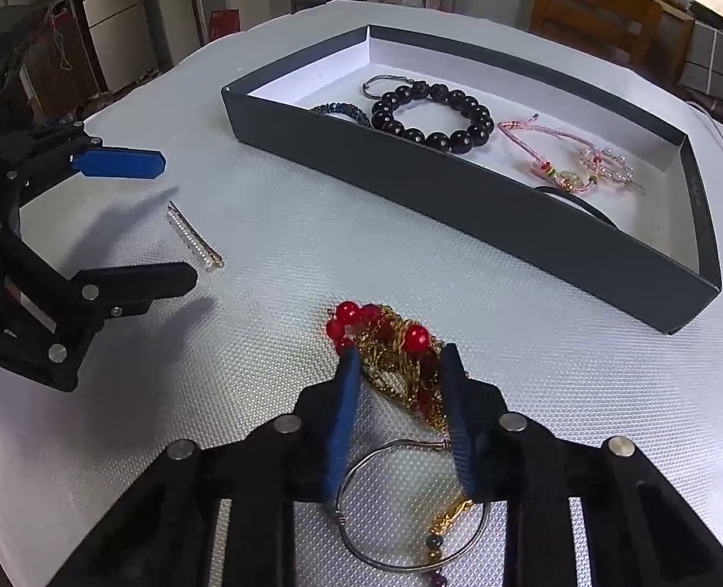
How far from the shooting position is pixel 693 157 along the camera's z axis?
14.6 cm

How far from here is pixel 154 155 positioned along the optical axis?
0.176 meters

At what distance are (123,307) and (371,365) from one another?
0.097m

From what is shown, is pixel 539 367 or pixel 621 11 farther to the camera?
pixel 621 11

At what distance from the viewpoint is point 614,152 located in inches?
7.46

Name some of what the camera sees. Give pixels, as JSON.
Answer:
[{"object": "metal bangle", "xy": [413, 511]}]

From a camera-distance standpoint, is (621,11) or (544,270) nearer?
(544,270)

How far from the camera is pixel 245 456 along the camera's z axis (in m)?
0.069

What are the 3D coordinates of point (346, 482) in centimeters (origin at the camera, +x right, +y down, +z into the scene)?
(-0.6, 6.3, 10.8)

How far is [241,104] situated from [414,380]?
0.608 feet

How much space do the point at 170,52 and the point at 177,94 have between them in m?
3.115

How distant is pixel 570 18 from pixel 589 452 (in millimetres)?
1237

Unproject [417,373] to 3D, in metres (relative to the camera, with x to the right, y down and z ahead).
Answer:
(0.019, 0.027, 0.118)

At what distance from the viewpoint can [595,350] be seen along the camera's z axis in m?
0.128

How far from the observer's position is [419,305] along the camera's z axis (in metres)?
0.146

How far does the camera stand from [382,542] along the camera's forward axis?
0.097m

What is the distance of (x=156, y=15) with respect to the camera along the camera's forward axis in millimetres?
1957
